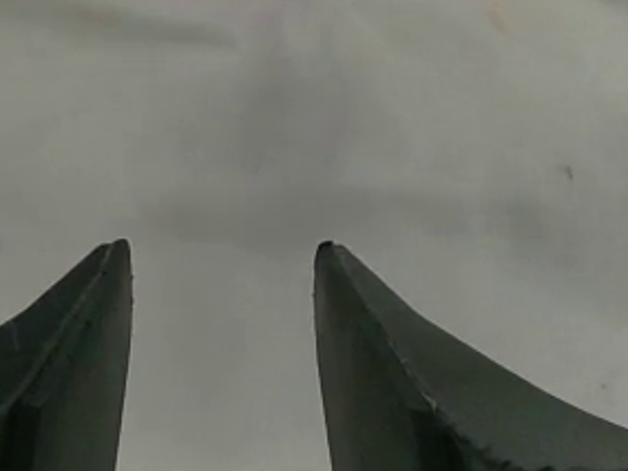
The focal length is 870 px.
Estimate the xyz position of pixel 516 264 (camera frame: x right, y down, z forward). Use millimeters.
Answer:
(44, 6, 199)

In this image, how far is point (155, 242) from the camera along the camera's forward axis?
8.31 inches

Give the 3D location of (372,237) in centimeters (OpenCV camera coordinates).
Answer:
(1.3, 0.0, 20.4)

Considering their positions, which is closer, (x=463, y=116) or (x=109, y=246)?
(x=109, y=246)

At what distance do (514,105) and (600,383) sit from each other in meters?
0.065

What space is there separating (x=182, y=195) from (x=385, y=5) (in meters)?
0.065

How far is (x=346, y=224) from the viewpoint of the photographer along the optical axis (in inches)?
8.04

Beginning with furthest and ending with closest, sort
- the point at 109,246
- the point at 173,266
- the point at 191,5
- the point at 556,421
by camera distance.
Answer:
the point at 173,266 > the point at 191,5 > the point at 109,246 > the point at 556,421

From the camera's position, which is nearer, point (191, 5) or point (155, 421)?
point (191, 5)

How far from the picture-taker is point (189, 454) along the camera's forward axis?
0.233 metres

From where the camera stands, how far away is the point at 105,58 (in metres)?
0.196

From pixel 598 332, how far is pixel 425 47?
74mm

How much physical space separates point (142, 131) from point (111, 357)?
90 mm

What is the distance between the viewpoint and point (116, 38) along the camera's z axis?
194mm

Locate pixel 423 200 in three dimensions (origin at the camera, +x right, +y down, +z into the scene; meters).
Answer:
(0.024, -0.008, 0.199)

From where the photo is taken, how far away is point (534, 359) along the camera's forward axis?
0.671ft

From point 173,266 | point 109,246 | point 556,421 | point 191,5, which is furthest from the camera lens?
point 173,266

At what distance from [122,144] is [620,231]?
113mm

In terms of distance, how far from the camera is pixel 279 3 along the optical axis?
7.32 inches

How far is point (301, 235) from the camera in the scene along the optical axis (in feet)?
0.677

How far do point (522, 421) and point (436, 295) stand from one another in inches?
4.99

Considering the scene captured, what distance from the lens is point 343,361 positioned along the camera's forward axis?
11.5cm
